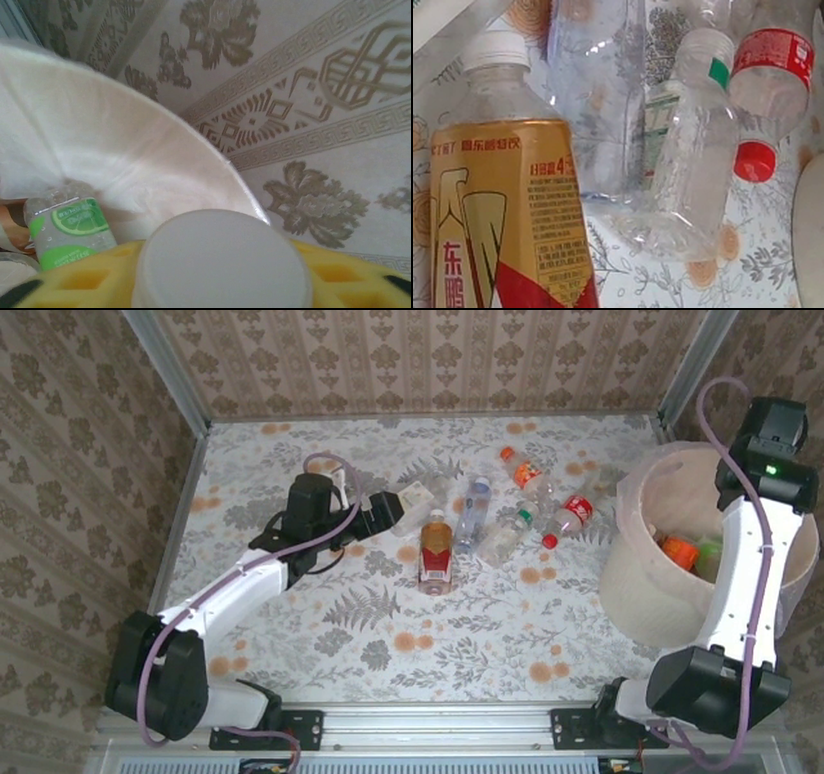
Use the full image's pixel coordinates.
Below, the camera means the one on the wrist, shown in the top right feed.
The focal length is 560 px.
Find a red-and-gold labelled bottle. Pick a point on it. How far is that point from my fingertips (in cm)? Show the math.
Where the fingertips would meet: at (561, 279), depth ~ 9.4 cm
Red-and-gold labelled bottle: at (519, 291), depth ~ 21.1 cm
Forward = object depth - fingertip depth = 21.1 - 9.4 = 11.7 cm
Right of the fingertips ~ -1.4 cm
Down from the fingertips ~ 4.8 cm
Total distance = sqrt(forward**2 + right**2 + down**2) = sqrt(11.7**2 + (-1.4)**2 + 4.8**2) = 12.7 cm
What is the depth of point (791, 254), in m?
0.486
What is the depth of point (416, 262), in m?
0.252
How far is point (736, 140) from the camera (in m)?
0.356
